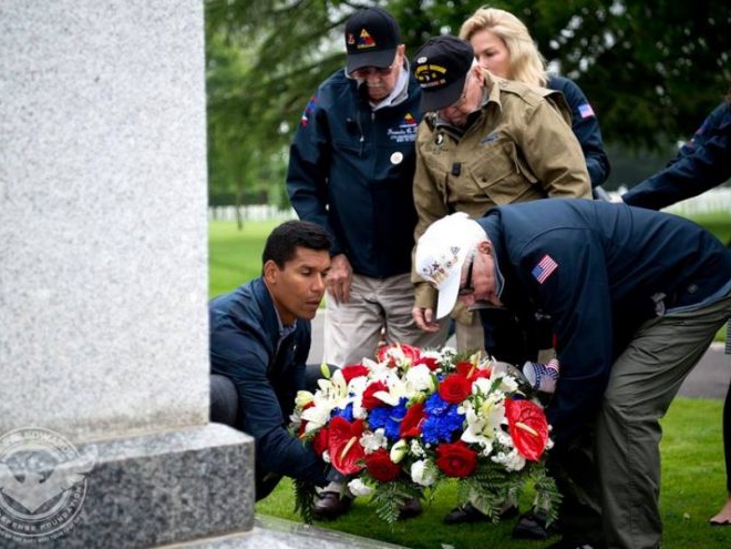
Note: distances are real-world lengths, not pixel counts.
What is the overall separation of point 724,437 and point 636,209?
4.58 feet

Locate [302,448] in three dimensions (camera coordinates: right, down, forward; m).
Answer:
(-0.23, 0.64, 4.03)

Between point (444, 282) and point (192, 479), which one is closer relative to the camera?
point (192, 479)

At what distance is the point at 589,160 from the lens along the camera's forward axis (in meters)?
5.25

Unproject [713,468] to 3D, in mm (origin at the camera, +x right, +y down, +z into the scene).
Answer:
(1914, 1065, 6021)

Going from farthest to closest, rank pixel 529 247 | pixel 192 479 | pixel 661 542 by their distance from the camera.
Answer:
1. pixel 661 542
2. pixel 529 247
3. pixel 192 479

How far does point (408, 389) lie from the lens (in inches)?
157

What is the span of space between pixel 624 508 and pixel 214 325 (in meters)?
1.66

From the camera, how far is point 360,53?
5.06m

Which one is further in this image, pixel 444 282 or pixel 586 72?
pixel 586 72

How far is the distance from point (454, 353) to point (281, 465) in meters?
0.84

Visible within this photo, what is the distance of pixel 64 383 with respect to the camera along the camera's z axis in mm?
2797

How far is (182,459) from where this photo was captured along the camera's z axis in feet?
9.34

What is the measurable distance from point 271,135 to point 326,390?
19599 millimetres

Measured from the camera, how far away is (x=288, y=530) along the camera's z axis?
10.6ft

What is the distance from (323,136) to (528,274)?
1.94 metres

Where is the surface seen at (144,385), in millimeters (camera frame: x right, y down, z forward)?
(-585, 293, 2911)

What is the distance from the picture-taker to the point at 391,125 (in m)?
5.21

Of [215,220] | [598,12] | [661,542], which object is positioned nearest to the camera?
[661,542]

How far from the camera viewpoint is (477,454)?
3826 mm

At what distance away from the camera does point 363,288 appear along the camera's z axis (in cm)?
542

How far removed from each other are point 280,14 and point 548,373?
20700 millimetres

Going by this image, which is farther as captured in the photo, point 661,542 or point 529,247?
point 661,542
